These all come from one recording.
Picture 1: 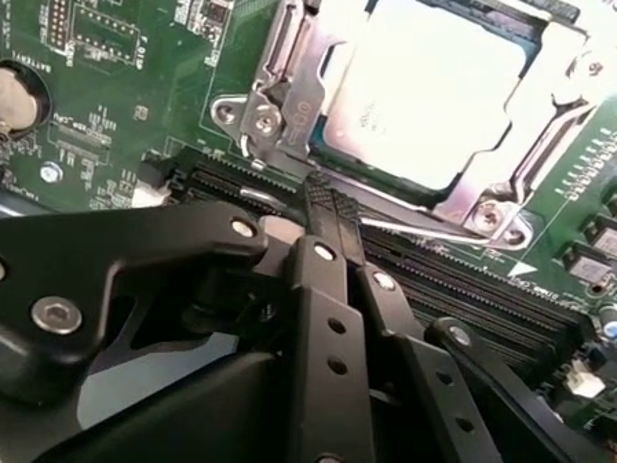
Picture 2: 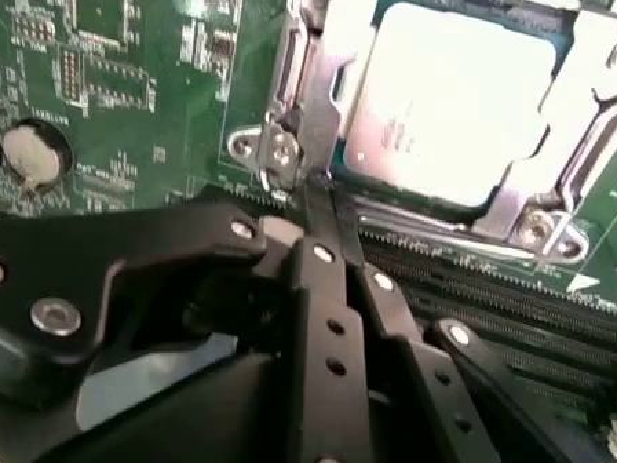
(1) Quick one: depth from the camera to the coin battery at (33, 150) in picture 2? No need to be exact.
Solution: The coin battery at (33, 150) in picture 2 sits about 167 millimeters away.
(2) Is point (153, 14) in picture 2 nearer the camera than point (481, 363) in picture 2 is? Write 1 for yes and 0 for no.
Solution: 0
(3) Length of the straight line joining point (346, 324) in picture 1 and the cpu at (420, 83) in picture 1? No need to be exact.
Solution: It comes to 75 millimeters.
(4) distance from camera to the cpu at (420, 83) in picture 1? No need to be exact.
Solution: The depth is 141 millimeters.
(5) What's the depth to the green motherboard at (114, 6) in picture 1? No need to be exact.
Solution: I'd estimate 151 millimeters.
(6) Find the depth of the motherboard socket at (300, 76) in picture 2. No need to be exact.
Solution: Roughly 137 millimeters from the viewpoint.
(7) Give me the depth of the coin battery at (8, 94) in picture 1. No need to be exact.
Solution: Around 165 millimeters.
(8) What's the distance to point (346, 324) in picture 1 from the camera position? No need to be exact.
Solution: 94 millimeters or so.
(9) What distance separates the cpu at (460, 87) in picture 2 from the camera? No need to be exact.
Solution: I'd estimate 128 millimeters.
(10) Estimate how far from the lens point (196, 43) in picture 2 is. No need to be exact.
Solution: Depth: 144 millimeters.
